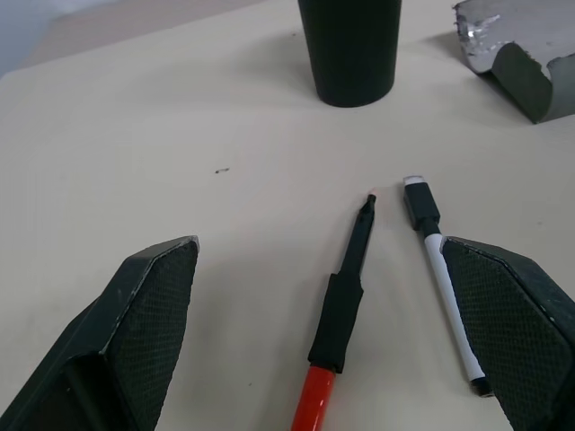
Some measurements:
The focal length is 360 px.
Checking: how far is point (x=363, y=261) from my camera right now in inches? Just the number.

6.6

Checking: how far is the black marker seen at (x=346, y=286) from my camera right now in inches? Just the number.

6.1

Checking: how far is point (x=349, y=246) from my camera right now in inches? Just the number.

6.8

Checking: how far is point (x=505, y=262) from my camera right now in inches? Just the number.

2.9

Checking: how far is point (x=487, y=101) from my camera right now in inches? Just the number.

9.1

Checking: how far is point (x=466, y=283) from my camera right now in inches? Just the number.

3.5

